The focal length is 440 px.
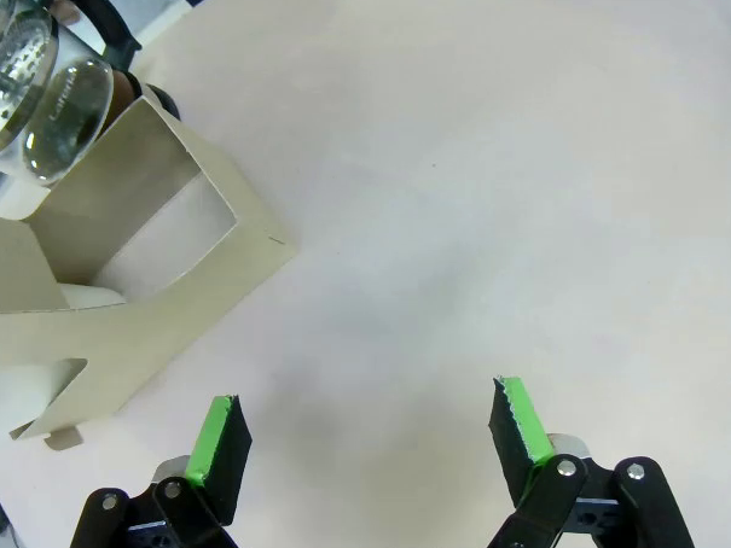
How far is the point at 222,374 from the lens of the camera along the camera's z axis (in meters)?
0.253

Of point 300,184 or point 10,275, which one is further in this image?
point 300,184

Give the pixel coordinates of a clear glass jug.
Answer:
[34, 71]

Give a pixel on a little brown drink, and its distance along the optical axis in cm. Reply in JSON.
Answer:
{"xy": [121, 93], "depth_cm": 20.3}

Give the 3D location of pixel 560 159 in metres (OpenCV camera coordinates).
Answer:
(0.116, -0.069, 0.239)

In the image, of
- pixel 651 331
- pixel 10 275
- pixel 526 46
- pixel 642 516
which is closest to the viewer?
pixel 642 516

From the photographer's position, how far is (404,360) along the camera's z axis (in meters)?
0.240

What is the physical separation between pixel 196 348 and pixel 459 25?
0.885ft

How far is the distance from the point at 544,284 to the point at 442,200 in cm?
7.5

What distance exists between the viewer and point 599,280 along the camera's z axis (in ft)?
0.755

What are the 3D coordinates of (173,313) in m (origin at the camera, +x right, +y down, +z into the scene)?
(-0.098, 0.020, 0.207)

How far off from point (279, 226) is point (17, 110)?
162 millimetres

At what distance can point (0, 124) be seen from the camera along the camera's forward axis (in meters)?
0.146

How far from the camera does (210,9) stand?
0.921 feet

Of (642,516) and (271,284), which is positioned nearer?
(642,516)

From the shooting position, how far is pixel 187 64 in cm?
27.8

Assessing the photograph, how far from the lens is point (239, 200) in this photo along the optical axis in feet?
0.679

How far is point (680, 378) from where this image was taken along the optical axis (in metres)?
0.217

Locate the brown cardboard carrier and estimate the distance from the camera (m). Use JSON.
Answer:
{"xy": [143, 270], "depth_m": 0.266}

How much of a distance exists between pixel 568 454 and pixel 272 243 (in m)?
0.173
